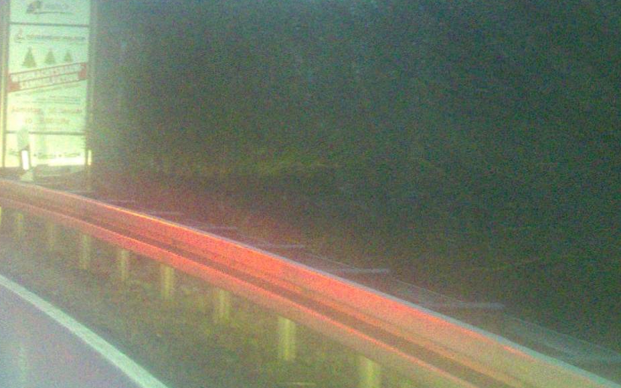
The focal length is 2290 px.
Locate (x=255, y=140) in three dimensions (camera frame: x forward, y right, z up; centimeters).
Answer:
(2370, -57, 54)

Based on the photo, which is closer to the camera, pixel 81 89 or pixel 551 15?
pixel 551 15

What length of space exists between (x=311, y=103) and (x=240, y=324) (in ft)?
25.2

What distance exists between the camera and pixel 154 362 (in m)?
13.6

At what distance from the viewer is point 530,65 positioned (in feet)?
49.8

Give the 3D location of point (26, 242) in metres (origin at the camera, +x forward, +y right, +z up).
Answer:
(22.92, -2.85, -0.48)

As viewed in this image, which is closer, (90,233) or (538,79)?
(538,79)

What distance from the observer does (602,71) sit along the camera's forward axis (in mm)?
14399

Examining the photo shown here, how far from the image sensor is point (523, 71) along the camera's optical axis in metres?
14.6

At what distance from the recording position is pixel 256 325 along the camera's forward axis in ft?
50.6

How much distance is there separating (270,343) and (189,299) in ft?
8.41

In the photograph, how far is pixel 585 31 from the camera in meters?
14.4

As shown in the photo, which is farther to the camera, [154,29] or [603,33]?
[154,29]

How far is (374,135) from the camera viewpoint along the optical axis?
898 inches

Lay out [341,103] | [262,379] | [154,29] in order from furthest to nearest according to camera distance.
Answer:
1. [154,29]
2. [341,103]
3. [262,379]

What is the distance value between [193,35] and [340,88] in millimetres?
1617

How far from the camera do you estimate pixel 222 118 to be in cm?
2391

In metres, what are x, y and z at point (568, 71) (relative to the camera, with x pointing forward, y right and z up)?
(14.27, 1.60, 0.76)

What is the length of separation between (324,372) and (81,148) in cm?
1500

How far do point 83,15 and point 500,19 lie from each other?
12.9 meters

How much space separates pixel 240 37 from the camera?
75.9ft

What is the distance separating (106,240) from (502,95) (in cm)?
886

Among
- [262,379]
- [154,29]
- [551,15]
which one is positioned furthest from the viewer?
[154,29]
